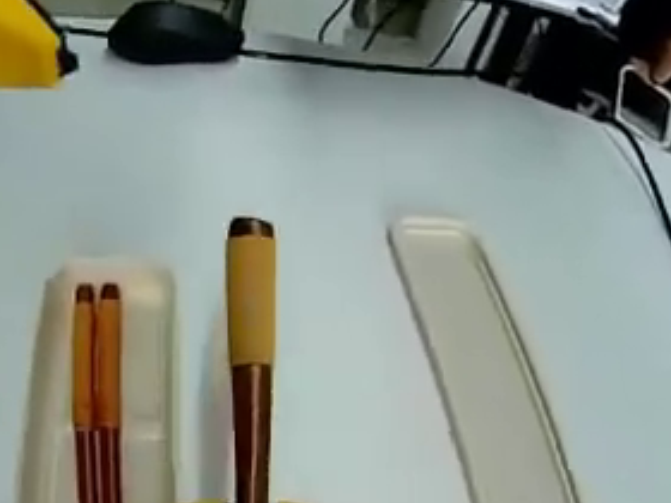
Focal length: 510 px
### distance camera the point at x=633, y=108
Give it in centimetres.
164.2 centimetres

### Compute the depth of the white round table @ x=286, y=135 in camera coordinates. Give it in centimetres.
30.5 centimetres

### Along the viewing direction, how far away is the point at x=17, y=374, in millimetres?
162 millimetres

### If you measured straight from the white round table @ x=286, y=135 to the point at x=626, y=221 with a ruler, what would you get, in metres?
0.283 metres

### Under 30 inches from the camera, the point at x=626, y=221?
yes

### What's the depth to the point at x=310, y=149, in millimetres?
301 millimetres

